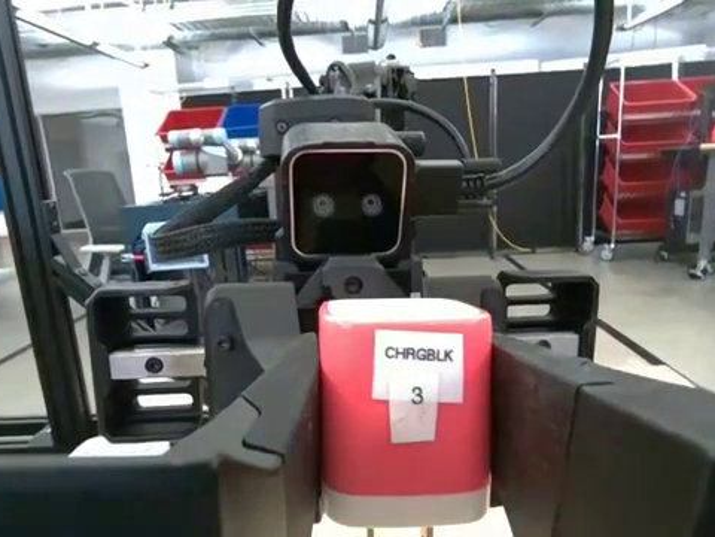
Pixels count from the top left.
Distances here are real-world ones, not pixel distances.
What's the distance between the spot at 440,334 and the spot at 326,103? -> It comes to 0.17 m.
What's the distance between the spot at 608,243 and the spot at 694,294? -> It comes to 1.14 m.
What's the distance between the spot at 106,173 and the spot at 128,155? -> It comes to 2.01 m.
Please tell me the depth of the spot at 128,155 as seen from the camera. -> Roughly 4.57 m from the viewpoint.
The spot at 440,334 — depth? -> I'd say 0.08 m.
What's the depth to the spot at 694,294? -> I'd estimate 3.23 m.
